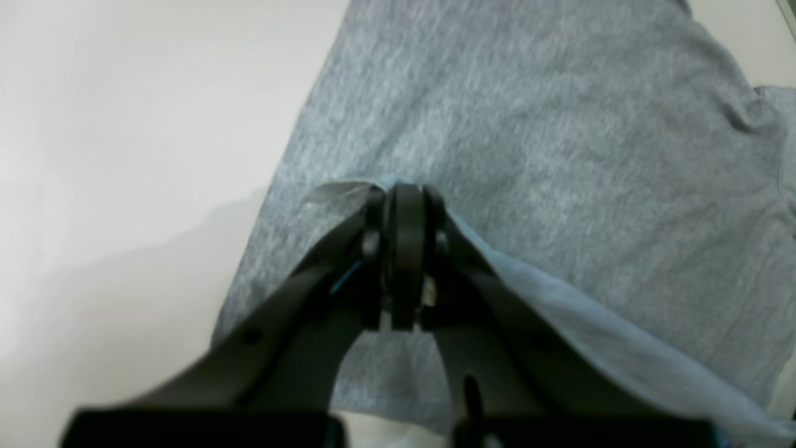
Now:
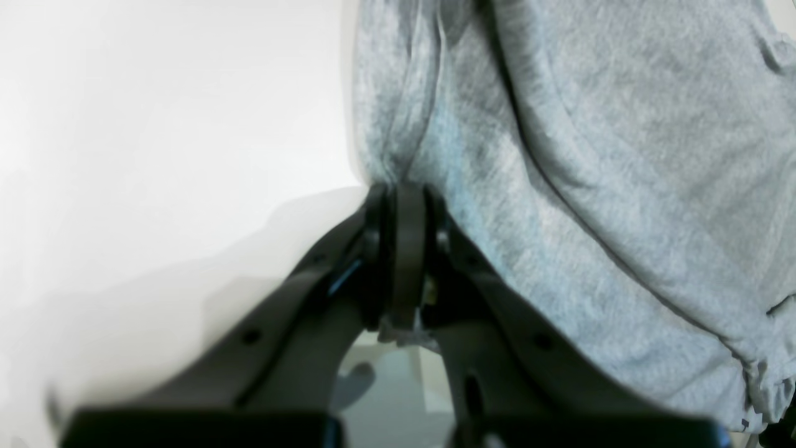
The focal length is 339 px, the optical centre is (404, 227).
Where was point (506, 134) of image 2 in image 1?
hidden
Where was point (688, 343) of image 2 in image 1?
hidden
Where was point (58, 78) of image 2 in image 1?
[114, 229]
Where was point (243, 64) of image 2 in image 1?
[232, 207]
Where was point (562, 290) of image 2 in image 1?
hidden
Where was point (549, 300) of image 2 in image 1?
hidden
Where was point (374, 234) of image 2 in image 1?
on the gripper
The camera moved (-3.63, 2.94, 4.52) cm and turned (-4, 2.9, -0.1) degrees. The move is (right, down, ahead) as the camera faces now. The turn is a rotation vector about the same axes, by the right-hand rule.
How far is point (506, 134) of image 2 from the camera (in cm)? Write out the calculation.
Same point in image 1: hidden, so can't triangulate
Depth by eye ≈ 14.1 cm
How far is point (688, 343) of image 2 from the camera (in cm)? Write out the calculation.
Same point in image 1: hidden, so can't triangulate
Depth by eye ≈ 20.8 cm
